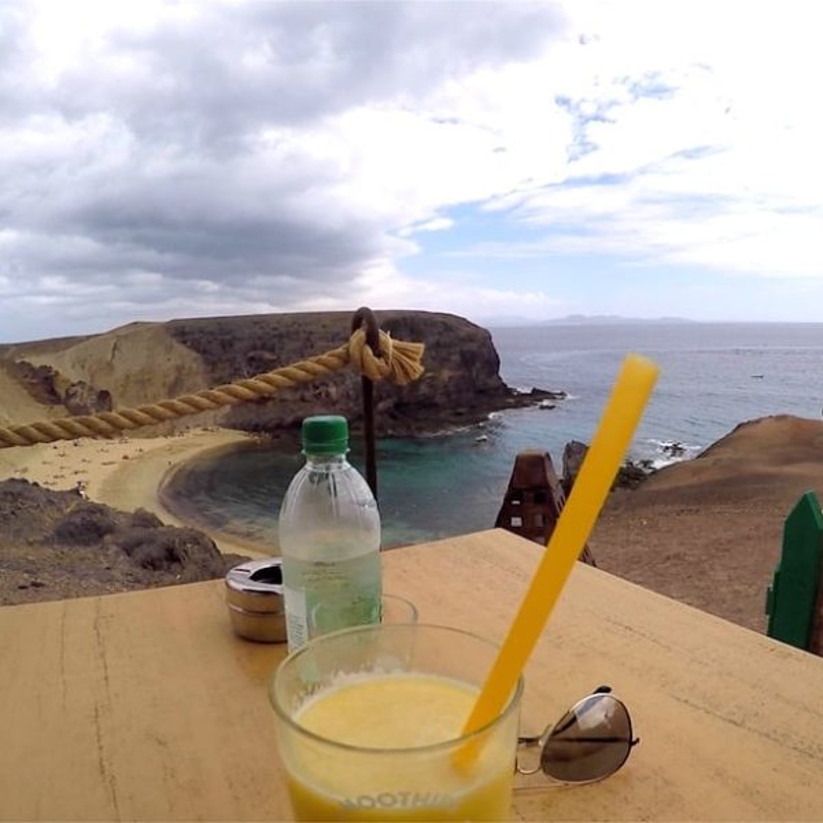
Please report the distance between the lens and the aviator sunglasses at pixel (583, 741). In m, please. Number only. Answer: 0.570
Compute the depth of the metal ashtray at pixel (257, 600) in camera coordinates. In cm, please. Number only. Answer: 70.3
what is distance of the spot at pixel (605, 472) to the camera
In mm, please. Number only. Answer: 422
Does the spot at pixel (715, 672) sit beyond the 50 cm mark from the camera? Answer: yep
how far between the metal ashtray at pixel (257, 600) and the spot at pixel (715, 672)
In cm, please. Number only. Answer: 29.2
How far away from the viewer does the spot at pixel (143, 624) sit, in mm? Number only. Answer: 760
